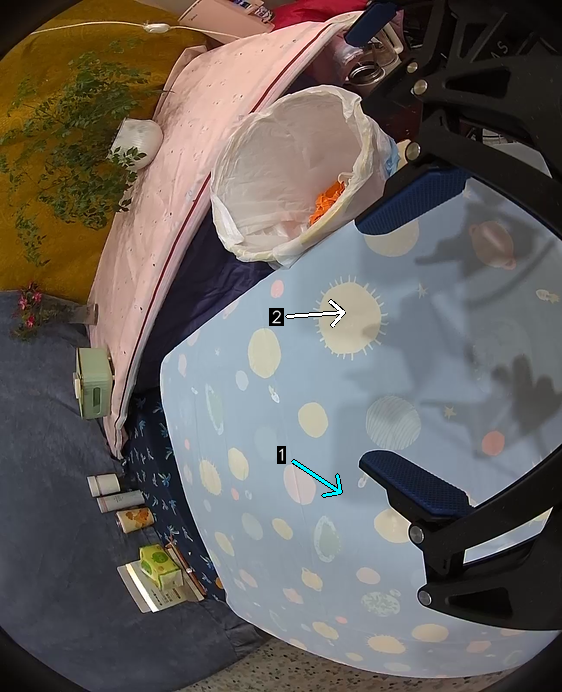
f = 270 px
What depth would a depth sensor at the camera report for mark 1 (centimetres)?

About 22.5 cm.

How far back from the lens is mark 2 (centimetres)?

About 22.6 cm.

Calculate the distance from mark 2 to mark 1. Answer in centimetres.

About 17.2 cm.

